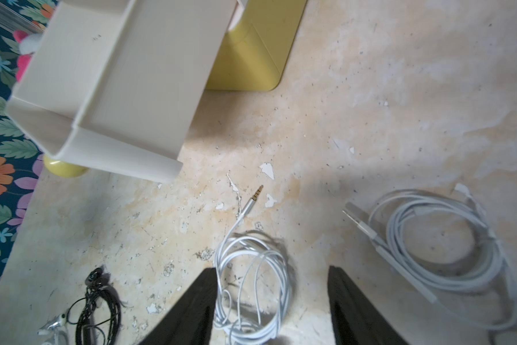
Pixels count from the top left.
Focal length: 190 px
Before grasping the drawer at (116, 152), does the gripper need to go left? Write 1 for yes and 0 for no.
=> 1
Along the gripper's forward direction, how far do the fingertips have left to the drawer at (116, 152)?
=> 3.0 centimetres.
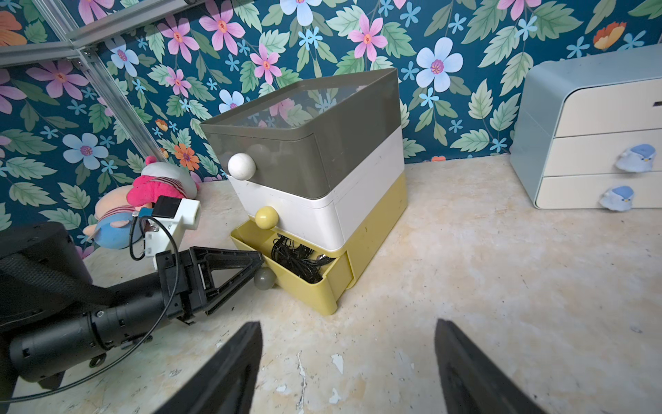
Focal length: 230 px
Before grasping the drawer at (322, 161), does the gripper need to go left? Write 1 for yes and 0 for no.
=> 1
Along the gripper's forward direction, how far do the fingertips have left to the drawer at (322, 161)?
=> 15.1 centimetres.
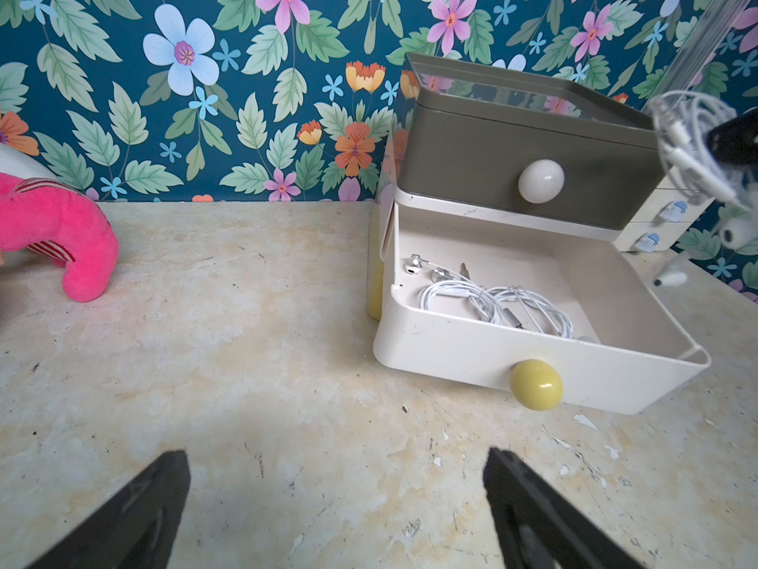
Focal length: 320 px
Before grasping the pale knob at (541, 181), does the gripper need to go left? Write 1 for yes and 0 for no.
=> 0
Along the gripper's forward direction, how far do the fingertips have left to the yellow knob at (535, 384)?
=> 8.2 centimetres.
